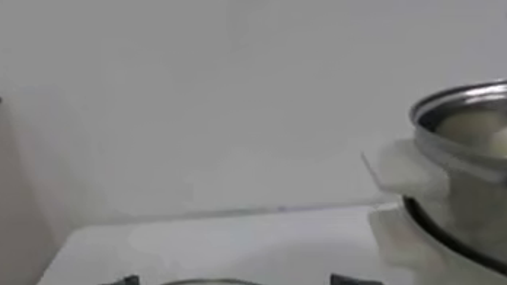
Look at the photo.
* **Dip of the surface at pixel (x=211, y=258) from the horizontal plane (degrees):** 0°
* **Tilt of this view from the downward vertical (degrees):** 73°
